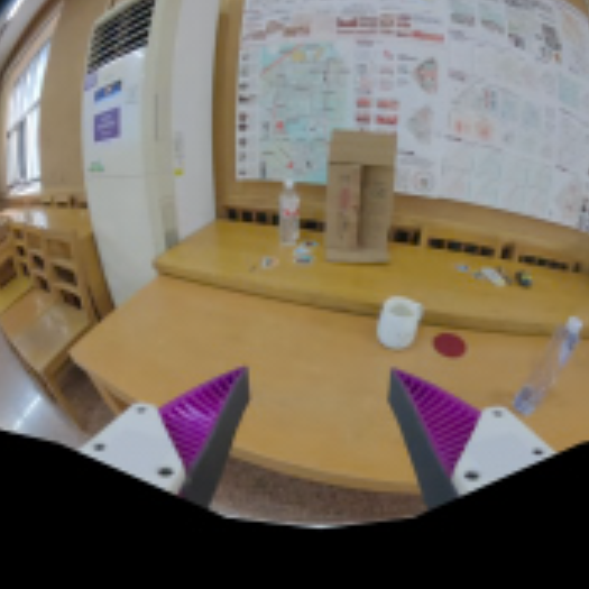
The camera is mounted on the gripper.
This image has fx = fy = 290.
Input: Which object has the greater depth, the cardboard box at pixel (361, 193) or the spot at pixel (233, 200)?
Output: the spot at pixel (233, 200)
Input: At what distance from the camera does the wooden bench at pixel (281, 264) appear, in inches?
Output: about 35.9 in
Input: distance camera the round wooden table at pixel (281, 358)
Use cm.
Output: about 63.7 cm
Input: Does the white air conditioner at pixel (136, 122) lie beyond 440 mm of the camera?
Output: yes
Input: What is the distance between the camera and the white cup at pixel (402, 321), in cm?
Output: about 60.0 cm
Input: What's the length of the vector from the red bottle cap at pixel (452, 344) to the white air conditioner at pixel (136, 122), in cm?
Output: about 114.8 cm
